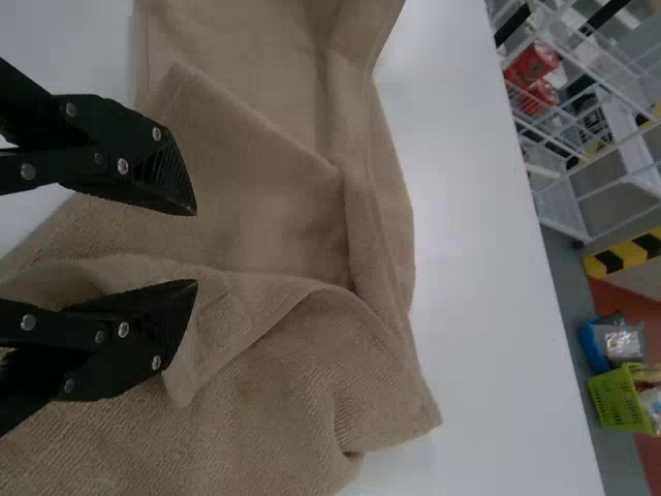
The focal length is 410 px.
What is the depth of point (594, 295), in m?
2.021
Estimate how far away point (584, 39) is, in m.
1.486
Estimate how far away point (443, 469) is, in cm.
28.0
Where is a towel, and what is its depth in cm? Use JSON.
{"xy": [292, 379], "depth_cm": 23.1}
